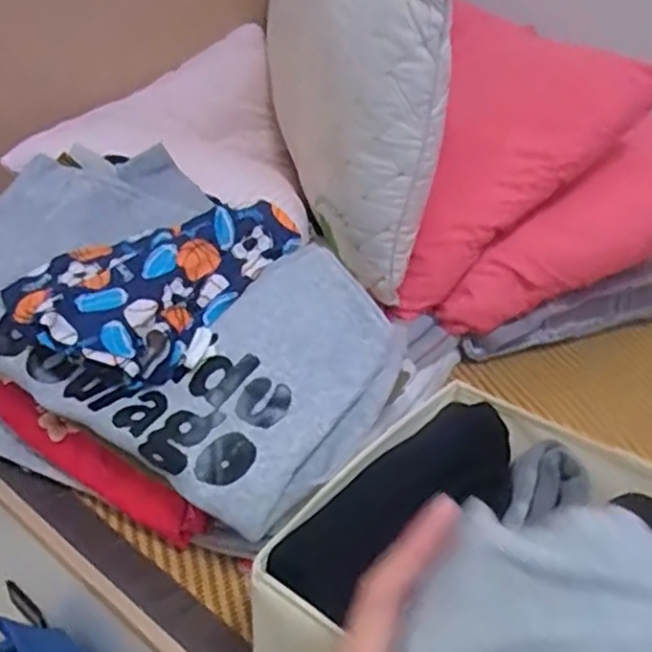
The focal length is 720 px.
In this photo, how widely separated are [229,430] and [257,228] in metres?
0.209

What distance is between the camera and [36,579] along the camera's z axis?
3.819 ft

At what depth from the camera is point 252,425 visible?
58.0cm

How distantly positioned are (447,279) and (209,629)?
18.42 inches

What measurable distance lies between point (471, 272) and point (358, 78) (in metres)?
0.275

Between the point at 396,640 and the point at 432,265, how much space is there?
0.609 m

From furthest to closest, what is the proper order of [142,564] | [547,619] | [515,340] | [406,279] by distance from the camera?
[515,340] → [406,279] → [142,564] → [547,619]

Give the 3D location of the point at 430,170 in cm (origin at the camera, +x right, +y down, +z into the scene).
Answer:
(10.6, -15.7, 73.1)

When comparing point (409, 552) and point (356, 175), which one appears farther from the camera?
point (356, 175)

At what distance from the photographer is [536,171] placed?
809mm

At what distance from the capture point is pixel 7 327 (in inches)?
25.54

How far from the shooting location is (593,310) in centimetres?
97.6

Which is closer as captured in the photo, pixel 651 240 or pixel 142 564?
pixel 142 564

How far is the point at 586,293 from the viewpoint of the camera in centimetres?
93.5

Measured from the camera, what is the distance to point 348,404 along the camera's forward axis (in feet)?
1.950

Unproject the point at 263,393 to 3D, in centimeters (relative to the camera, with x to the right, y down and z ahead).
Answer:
(-5.1, 5.5, 58.9)

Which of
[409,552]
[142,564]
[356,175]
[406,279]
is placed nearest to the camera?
[409,552]

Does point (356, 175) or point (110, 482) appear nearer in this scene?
point (110, 482)

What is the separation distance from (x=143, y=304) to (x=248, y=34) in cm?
71.6

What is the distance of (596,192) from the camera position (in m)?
0.844

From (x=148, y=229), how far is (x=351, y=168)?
22.0 centimetres

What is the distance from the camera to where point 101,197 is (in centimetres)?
71.9

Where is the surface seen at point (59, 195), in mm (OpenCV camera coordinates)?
(-260, -127, 692)
